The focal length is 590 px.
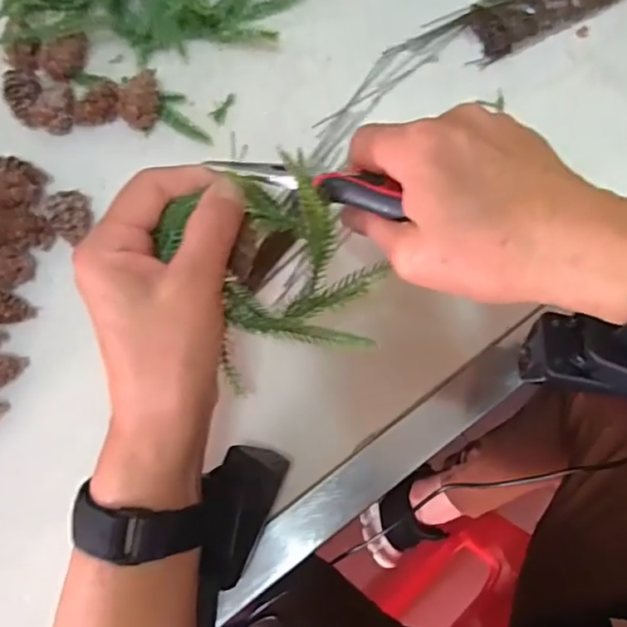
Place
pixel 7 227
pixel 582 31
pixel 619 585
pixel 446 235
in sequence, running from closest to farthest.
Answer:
pixel 446 235, pixel 7 227, pixel 582 31, pixel 619 585

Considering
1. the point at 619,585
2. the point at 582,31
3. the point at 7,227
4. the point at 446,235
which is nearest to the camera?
the point at 446,235

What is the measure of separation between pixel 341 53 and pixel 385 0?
5.2cm

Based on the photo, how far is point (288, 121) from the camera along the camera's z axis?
406mm

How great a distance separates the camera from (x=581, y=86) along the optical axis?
1.345ft

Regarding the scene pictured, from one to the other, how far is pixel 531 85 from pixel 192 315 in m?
0.296

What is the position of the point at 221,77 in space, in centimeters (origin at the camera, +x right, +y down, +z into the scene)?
(-5.8, -15.5, 42.3)

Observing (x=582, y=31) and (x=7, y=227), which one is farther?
(x=582, y=31)

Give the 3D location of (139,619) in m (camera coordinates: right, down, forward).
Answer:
(-0.077, 0.139, 0.261)

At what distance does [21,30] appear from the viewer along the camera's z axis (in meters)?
0.424

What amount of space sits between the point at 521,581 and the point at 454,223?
1.460ft

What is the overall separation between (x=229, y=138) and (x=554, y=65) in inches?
8.97

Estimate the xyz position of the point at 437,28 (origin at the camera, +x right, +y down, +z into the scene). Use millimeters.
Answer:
(88, -192, 421)

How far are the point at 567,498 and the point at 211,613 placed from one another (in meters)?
0.381

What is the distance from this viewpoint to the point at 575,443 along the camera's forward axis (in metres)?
0.600

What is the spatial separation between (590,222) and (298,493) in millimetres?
210

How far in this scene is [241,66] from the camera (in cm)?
42.5

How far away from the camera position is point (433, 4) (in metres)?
0.430

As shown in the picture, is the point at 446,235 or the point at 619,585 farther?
the point at 619,585

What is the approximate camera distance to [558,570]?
0.522 meters

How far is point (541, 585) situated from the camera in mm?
522

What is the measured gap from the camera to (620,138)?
397mm

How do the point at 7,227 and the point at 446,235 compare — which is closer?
the point at 446,235
